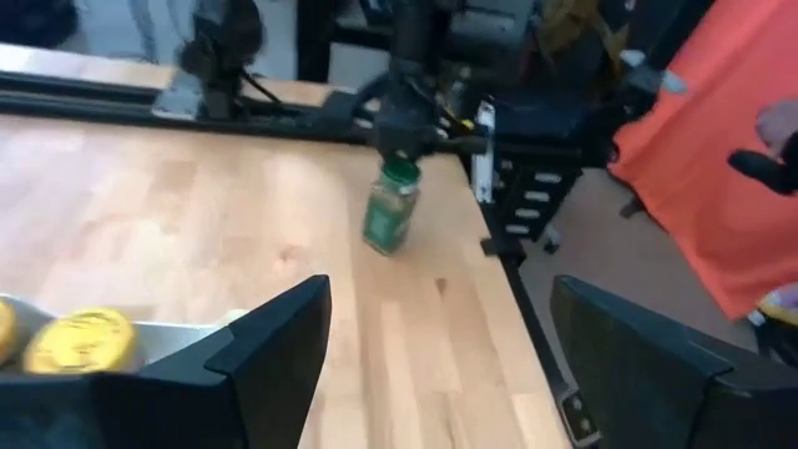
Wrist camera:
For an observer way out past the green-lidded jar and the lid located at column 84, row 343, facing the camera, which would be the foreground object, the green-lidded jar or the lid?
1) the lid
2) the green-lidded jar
2
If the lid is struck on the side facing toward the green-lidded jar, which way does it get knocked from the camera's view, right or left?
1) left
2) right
1
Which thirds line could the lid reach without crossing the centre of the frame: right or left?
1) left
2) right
1
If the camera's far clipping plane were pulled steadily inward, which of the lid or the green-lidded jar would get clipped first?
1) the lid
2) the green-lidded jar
2
